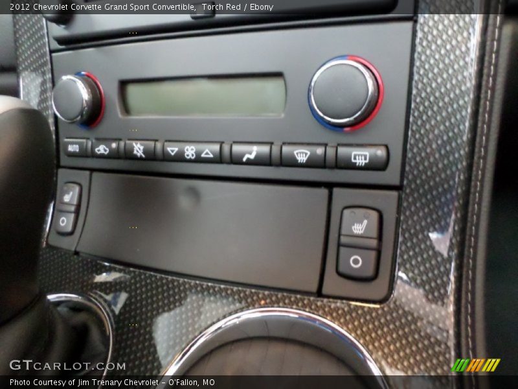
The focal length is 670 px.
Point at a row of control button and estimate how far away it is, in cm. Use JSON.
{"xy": [234, 152], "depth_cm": 39.1}
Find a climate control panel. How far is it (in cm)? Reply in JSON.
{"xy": [241, 104], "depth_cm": 39.4}
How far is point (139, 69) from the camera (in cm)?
41.6
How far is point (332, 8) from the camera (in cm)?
36.2
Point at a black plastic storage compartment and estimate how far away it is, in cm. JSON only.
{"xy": [210, 229], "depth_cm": 39.9}
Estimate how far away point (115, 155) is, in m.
0.427
